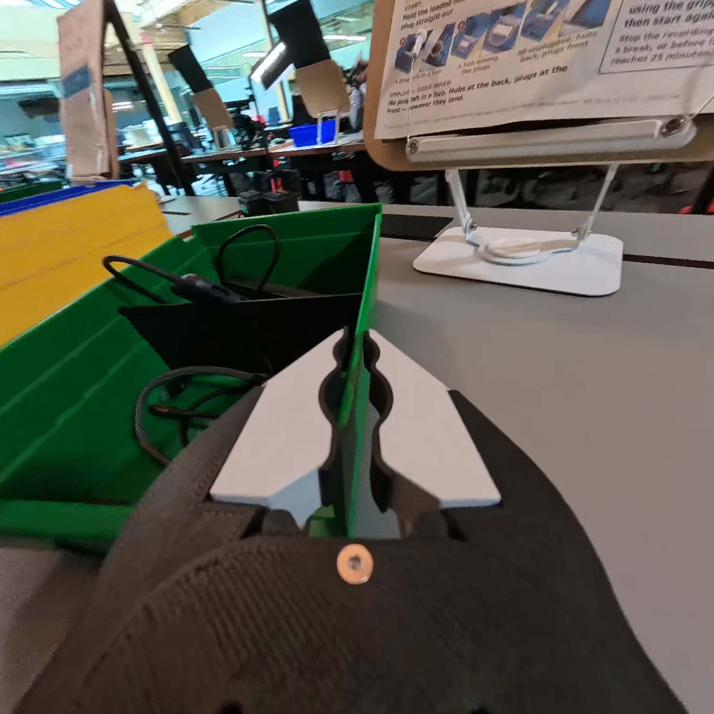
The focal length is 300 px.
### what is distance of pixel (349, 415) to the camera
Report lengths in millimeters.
117 mm

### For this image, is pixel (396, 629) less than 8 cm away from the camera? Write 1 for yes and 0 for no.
1

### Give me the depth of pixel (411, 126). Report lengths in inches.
11.5 in

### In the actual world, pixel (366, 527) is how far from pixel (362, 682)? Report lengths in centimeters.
14.2 cm

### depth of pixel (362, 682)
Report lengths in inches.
1.5 in

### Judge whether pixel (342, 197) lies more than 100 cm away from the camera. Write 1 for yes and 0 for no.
1

